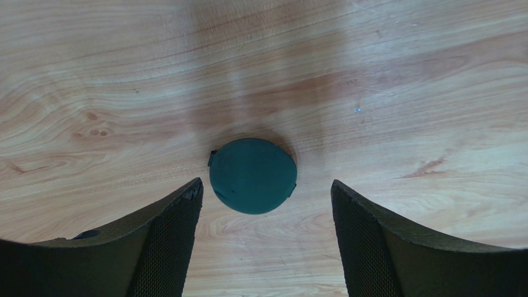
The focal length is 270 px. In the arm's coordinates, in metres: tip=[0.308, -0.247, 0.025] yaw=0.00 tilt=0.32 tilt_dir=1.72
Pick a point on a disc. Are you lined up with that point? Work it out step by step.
Disc: at (252, 176)
Where the gripper would land: (267, 176)
Error right in the picture ≈ -0.009 m
Error up in the picture ≈ 0.000 m
Picture right, in the arm's axes = (cos(yaw), sin(yaw)) = (cos(0.00), sin(0.00)) = (1.000, 0.000)
Picture up, in the arm's axes = (-sin(yaw), cos(yaw)) = (0.000, 1.000)
Move = error right × picture right + error up × picture up = -0.009 × (1.000, 0.000) + 0.000 × (0.000, 1.000) = (-0.009, 0.000) m
New position = tip + move = (0.308, -0.247) + (-0.009, 0.000) = (0.299, -0.247) m
Distance to move = √((-0.009)² + 0.000²) = 0.009 m
Lined up (within 0.02 m)? 0.009 < 0.02, so yes
